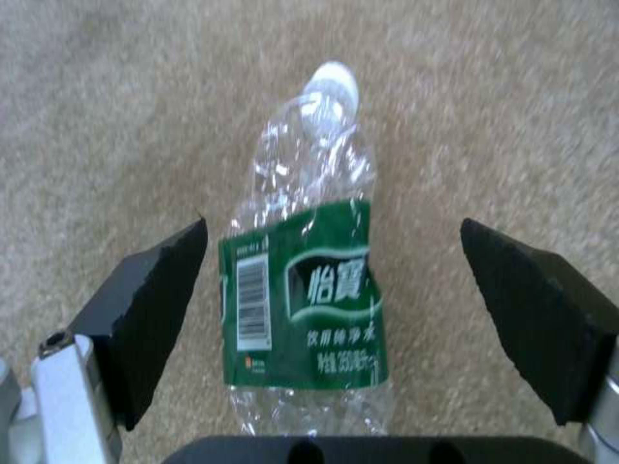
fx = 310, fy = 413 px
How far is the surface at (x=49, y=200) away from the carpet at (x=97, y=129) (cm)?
4.9
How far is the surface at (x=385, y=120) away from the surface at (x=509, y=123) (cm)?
7.5
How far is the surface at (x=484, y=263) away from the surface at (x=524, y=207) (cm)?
9.2
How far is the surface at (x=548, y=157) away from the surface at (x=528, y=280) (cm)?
12.9
